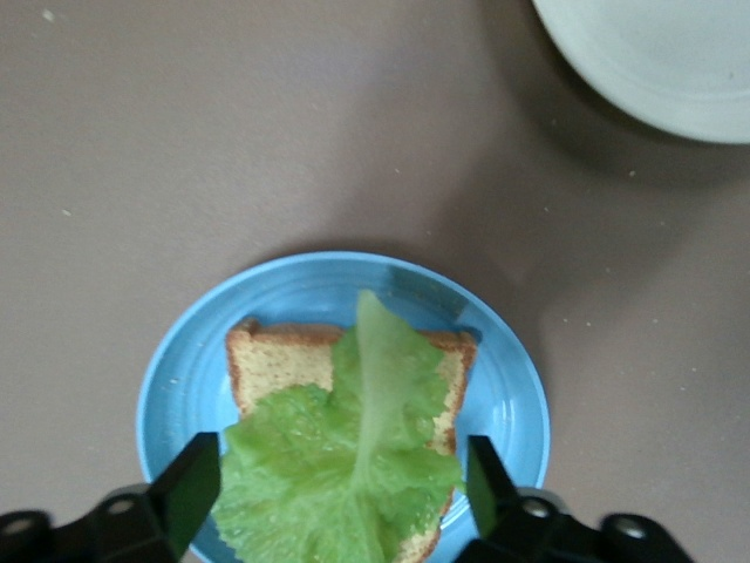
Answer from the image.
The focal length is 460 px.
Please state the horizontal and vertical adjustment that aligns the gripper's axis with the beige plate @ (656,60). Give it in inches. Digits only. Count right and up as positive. +5, +6
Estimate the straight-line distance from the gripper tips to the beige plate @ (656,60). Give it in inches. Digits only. 8
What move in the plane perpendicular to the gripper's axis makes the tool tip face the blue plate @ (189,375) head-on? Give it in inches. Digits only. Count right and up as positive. -3, +0
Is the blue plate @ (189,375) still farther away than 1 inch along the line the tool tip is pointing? Yep.
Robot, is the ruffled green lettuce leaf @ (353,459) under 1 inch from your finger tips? Yep.
